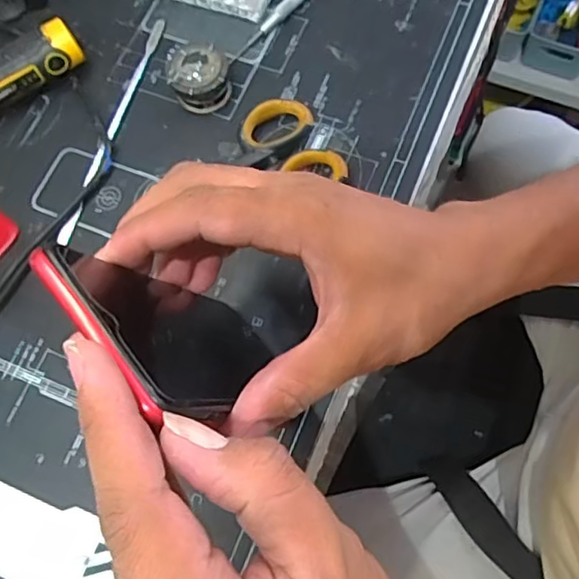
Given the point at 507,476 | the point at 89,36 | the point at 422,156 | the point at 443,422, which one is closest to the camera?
the point at 422,156

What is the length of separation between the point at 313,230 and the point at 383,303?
1.53 inches

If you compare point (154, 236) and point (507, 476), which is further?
point (507, 476)

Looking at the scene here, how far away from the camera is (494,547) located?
439 millimetres

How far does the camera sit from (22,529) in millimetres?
309

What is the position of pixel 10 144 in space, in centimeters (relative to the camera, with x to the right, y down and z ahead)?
(-17.8, -9.3, 38.5)

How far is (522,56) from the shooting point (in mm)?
916

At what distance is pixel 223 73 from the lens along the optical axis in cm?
36.5

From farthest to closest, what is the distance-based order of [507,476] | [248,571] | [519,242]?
[507,476]
[519,242]
[248,571]

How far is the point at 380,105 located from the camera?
0.377m

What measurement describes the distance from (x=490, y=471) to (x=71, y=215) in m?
0.394

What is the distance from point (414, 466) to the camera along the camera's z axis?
57.7 centimetres

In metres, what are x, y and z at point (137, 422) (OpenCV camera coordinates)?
(-0.041, 0.036, 0.162)

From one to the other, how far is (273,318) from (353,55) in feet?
0.609

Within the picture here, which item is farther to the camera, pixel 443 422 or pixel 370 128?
pixel 443 422

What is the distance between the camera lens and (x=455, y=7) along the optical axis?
1.306 ft

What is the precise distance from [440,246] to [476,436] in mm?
395

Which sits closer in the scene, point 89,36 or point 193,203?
point 193,203

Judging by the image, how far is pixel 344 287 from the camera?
0.226 m

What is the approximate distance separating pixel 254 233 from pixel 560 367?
38.9cm

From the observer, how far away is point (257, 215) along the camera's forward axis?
224 millimetres

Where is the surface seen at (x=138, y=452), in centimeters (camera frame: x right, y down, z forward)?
(-3.9, 4.3, 15.7)

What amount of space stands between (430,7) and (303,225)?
25.8cm
